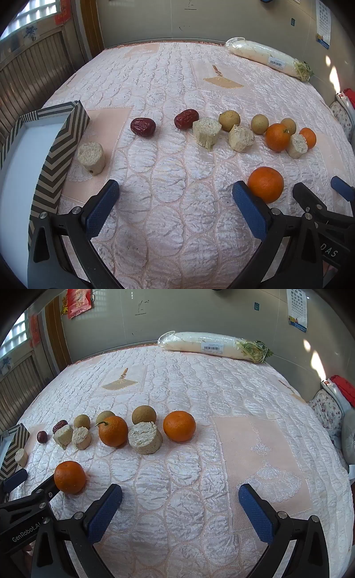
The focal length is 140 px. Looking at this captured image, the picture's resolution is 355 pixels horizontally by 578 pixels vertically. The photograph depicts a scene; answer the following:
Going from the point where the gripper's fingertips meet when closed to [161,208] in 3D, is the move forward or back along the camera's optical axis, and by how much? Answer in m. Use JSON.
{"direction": "back", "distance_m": 0.028}

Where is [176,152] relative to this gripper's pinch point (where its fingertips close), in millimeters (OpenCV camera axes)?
(1, -27, 4)

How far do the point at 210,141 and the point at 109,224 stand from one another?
120 millimetres

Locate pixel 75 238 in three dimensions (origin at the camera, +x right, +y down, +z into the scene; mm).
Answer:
(-47, 44, 40)

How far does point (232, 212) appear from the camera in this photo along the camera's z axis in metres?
0.099

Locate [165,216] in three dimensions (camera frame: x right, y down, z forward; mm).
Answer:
(-8, 56, 99)

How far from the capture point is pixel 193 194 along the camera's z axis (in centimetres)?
11.0

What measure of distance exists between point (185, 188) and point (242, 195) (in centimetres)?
4.8

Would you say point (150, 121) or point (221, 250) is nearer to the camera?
point (221, 250)

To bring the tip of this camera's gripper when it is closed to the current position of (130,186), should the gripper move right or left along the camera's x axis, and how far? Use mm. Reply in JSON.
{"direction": "left", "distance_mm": 40}

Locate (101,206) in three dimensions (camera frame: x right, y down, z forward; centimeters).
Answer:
(-4.9, 4.1, 7.6)

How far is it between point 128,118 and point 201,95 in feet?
0.358

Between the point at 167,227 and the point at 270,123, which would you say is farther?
the point at 270,123

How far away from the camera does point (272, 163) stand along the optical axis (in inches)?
4.85

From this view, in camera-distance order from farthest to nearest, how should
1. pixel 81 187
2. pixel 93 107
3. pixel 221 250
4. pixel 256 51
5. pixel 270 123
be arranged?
pixel 256 51
pixel 93 107
pixel 270 123
pixel 81 187
pixel 221 250

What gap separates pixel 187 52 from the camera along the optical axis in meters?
0.322

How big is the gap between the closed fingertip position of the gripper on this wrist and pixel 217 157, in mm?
48

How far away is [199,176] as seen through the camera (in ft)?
0.391

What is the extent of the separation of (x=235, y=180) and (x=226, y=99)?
126 millimetres

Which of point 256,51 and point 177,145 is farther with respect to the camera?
point 256,51

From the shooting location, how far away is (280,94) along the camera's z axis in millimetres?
212

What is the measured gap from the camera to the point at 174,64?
0.266 m

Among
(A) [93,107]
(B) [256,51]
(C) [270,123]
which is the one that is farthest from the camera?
(B) [256,51]

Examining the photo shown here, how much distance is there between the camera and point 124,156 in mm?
131

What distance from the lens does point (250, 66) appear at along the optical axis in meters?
0.292

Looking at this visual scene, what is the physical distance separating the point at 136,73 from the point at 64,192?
9.65 inches

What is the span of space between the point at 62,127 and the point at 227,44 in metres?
0.455
